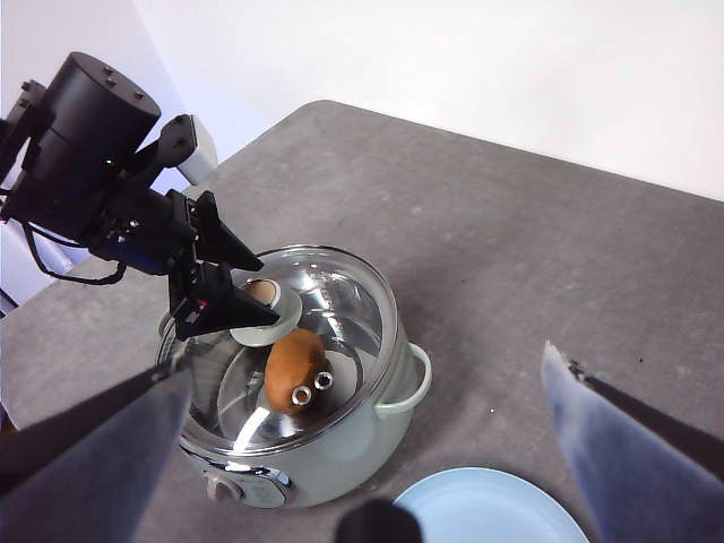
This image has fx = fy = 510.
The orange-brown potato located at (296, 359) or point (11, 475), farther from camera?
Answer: The orange-brown potato located at (296, 359).
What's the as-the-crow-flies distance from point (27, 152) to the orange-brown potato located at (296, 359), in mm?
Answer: ~286 millimetres.
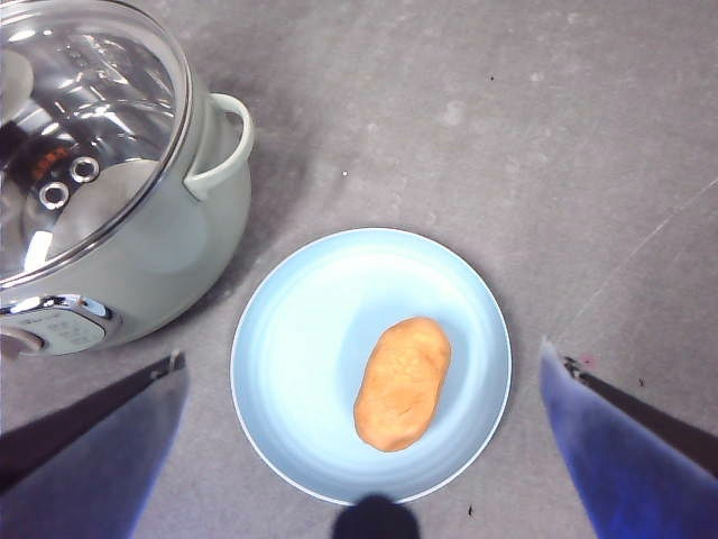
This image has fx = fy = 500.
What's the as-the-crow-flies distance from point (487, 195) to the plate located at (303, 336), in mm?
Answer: ~194 millimetres.
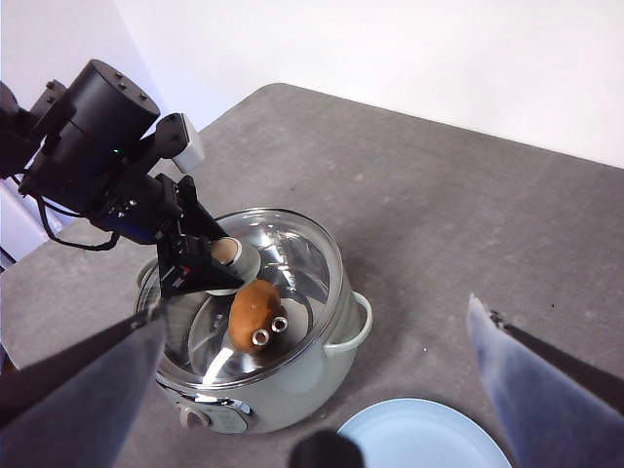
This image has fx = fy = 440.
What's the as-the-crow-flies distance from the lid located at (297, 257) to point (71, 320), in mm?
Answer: ~379 millimetres.
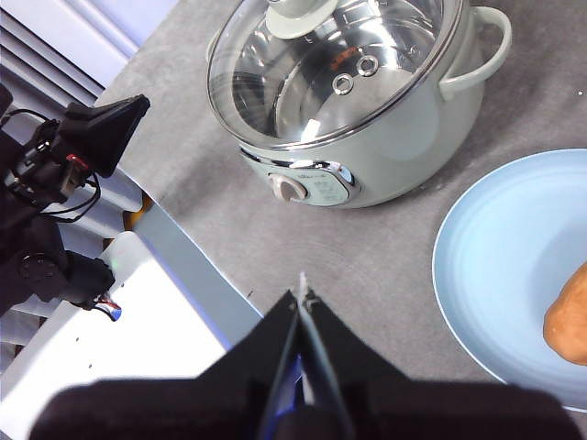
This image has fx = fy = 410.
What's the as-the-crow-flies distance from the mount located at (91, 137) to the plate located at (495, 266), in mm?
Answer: ~376 millimetres.
